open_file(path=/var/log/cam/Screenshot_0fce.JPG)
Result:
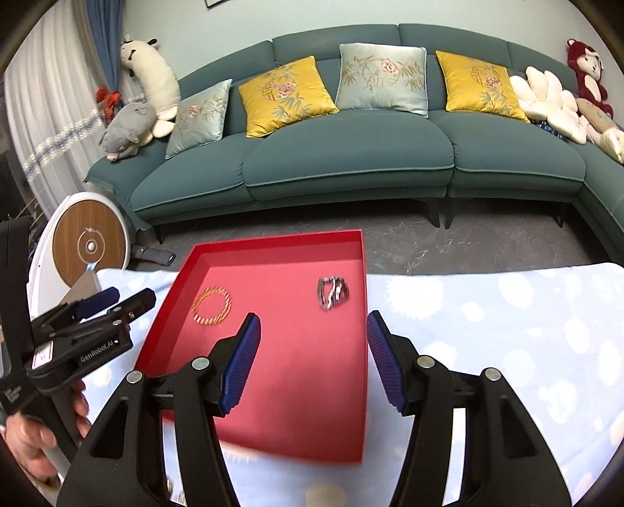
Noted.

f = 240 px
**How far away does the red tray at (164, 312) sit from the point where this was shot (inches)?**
9.9 inches

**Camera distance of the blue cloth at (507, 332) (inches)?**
7.2 inches

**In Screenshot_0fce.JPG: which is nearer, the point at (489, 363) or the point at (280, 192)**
the point at (489, 363)

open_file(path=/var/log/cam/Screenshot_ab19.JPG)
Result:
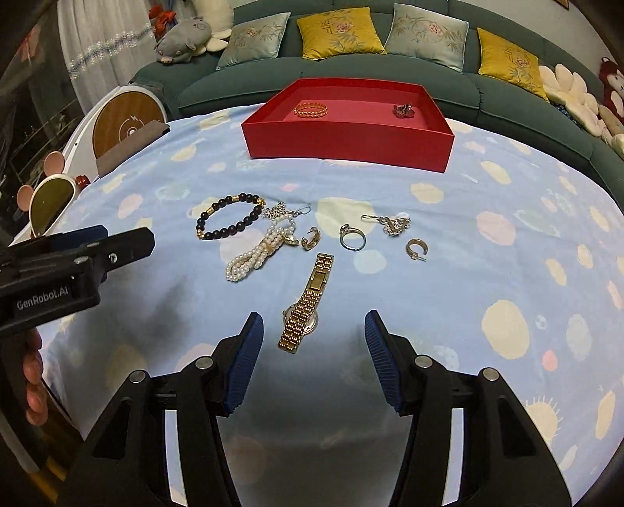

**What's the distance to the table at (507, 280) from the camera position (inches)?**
5.7 inches

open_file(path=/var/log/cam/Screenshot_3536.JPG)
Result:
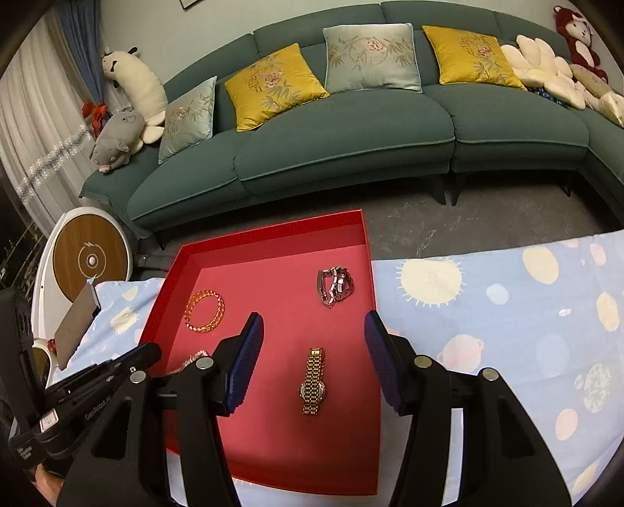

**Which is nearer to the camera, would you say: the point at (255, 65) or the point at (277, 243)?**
the point at (277, 243)

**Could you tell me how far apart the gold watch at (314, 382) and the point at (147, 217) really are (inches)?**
43.0 inches

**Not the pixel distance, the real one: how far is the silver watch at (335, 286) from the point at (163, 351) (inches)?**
8.4 inches

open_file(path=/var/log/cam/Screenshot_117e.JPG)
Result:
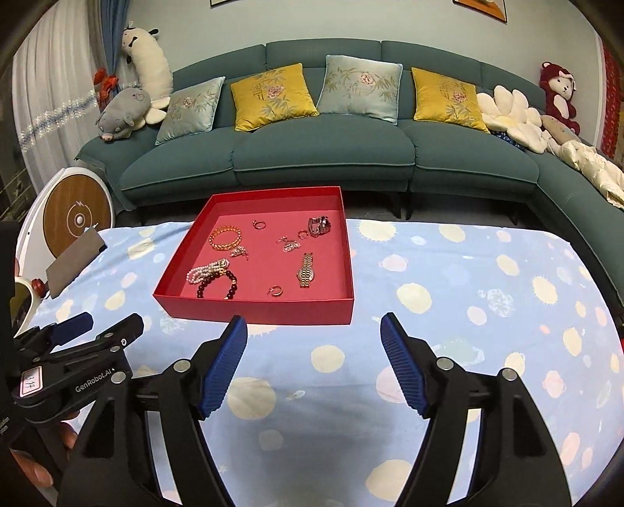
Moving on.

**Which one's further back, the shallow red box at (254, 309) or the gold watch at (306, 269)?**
the gold watch

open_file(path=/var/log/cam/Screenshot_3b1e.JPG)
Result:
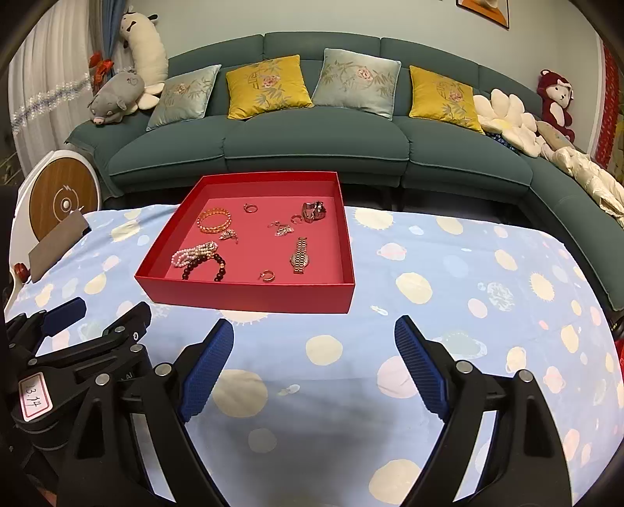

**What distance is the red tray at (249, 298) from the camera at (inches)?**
9.0 inches

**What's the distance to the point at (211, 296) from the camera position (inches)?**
9.0 inches

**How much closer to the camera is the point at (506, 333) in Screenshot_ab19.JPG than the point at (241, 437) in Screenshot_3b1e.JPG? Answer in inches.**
1.2 inches

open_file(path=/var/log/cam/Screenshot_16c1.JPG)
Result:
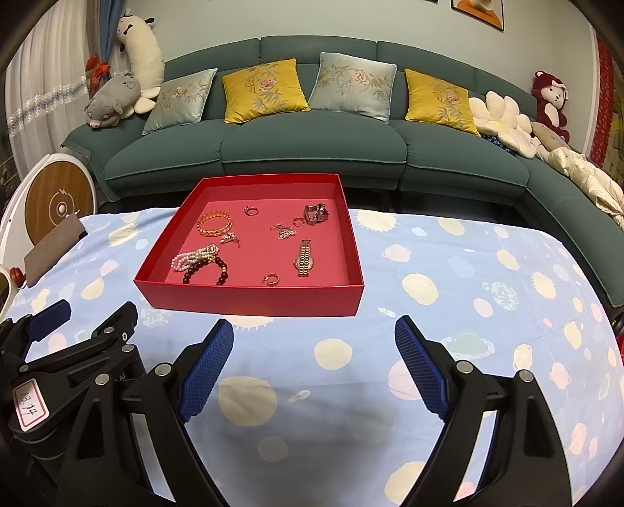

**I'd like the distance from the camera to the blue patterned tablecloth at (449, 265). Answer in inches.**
11.5 inches

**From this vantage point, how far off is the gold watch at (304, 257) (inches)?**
11.4 inches

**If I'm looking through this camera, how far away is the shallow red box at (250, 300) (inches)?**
8.6 inches

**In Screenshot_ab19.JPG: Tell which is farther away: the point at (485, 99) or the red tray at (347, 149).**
the point at (485, 99)

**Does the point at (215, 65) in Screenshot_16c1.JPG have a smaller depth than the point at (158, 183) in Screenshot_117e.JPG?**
nope

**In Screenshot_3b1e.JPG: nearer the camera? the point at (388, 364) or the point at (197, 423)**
the point at (197, 423)

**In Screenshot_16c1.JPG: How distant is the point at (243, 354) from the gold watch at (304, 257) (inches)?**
5.3 inches

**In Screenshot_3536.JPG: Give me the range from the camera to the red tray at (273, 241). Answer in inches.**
10.8 inches

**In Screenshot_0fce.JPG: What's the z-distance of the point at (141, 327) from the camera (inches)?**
11.4 inches

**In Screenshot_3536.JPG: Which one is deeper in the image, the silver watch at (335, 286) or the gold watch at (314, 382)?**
the silver watch

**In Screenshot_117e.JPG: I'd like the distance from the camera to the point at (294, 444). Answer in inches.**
6.6 inches

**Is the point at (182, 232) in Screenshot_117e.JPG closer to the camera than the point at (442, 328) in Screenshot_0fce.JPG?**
nope

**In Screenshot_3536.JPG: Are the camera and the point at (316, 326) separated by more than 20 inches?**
nope

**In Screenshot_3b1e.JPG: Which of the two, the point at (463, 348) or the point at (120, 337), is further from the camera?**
the point at (463, 348)

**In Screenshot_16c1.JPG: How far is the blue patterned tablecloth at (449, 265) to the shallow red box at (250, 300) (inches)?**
10.2 inches

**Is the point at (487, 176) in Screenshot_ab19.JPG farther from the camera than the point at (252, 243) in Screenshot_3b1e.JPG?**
nope

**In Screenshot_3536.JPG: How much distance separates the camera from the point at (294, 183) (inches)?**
28.9 inches

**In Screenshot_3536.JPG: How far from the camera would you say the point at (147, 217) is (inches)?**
35.8 inches

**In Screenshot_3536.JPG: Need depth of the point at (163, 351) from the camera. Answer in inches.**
8.8 inches

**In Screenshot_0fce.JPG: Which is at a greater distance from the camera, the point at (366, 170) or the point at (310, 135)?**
the point at (310, 135)

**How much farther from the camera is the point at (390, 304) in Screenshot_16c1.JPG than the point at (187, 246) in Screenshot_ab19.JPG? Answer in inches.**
1.8 inches

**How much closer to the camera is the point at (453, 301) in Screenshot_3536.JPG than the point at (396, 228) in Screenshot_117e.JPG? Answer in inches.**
7.6 inches

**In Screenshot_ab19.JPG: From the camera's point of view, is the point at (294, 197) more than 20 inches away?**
nope

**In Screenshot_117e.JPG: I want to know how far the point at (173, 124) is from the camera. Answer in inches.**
41.9 inches

